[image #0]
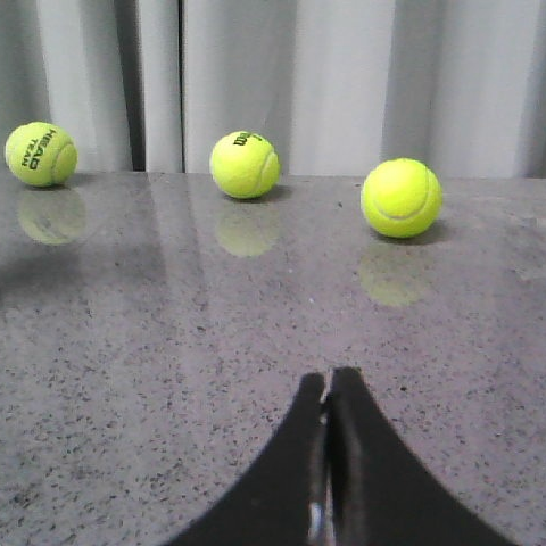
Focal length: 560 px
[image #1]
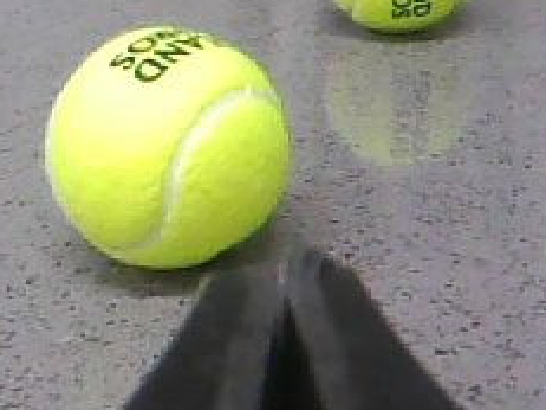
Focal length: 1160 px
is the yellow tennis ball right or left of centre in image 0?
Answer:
Right.
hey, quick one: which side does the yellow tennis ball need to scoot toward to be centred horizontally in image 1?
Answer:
Right.
